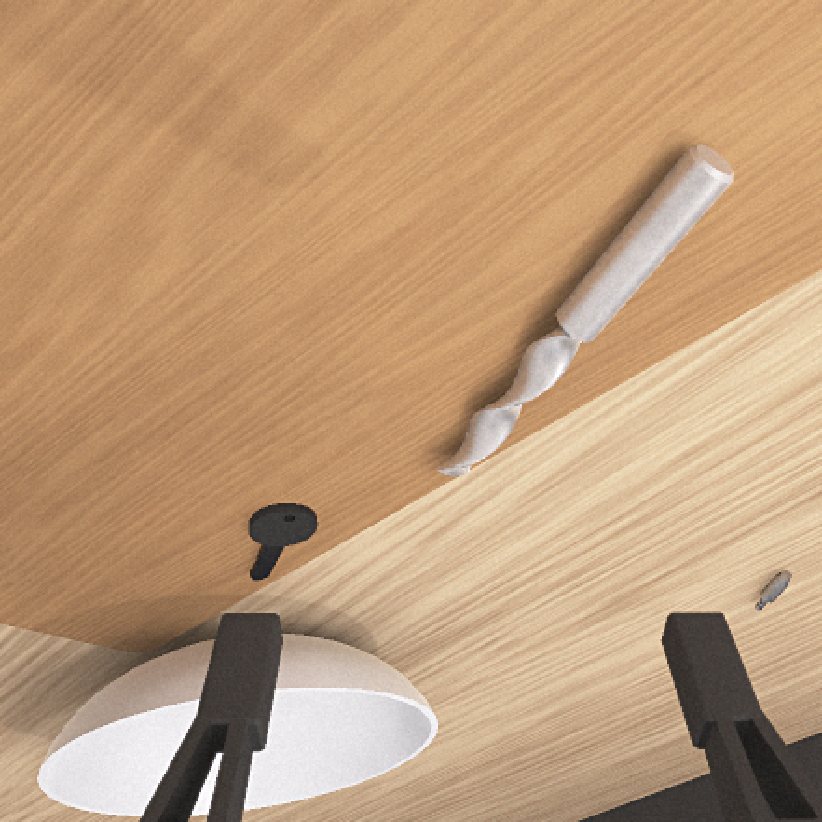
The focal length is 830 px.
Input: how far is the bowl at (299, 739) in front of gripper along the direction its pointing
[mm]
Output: around 154 mm
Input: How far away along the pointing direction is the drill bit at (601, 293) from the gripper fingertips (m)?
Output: around 0.088 m
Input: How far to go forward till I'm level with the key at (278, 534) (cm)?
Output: around 11.3 cm
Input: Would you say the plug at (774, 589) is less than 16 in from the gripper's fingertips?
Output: yes
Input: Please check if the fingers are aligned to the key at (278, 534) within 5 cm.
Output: no
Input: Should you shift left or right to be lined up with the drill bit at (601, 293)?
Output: right
